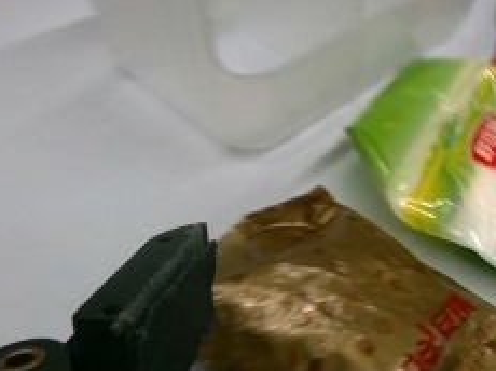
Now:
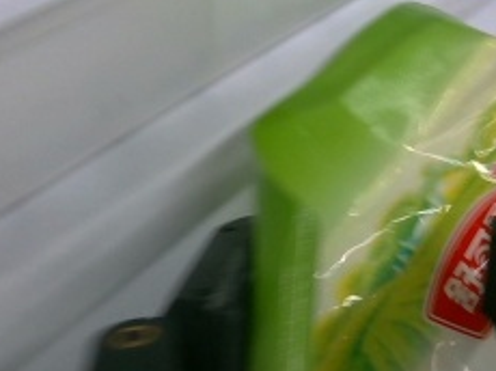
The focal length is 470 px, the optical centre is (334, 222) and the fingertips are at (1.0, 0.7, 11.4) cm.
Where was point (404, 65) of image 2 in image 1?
[423, 81]
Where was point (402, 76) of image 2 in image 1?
[424, 85]
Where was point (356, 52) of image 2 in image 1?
[398, 81]
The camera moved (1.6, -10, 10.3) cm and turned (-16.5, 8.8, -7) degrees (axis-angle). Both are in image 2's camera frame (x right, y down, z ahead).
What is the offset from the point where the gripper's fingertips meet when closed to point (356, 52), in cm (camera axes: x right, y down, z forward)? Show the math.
Same point in image 1: (398, 81)
Lens distortion: small
Without the rotation = (398, 81) rotated by (16.5, -8.8, 7) degrees = (357, -76)
Shift in y = -76 − 52 = -128 px
Pixels from centre = -76 − 222 = -298 px
Depth = (focal length × move down − pixels from centre × move ahead) ÷ shift = (470 × (-10) − (-298) × 10.3) ÷ (-128) = (-4700 − (-3069.4)) ÷ (-128) = -1630.6 ÷ (-128) = 12.7 cm
Right of the camera = (x − centre x) × depth ÷ focal length = (356 − 334) × 12.7 ÷ 470 = 0.6 cm
Down from the camera = (y − centre y) × depth ÷ focal length = (52 − 222) × 12.7 ÷ 470 = -4.6 cm
From the fingertips = (right, down, depth) − fingertips = (0.6, -4.6, 12.7) − (1.0, 0.7, 11.4) = (-0.4, -5.3, 1.3) cm
Between the fingers? no
